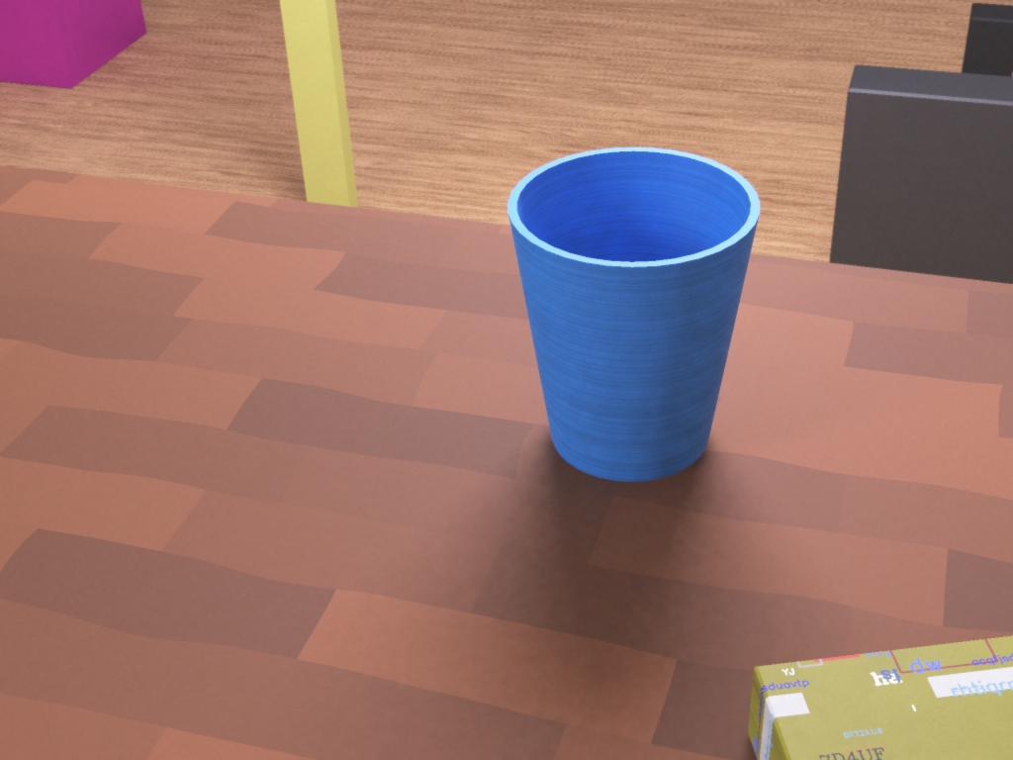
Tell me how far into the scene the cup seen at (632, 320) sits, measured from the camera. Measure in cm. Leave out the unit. 45.1
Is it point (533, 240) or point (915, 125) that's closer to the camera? point (533, 240)
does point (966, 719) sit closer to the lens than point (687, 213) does yes
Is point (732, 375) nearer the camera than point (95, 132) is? yes
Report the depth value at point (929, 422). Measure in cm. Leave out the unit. 52.4
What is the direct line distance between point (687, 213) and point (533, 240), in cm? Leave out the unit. 7.9
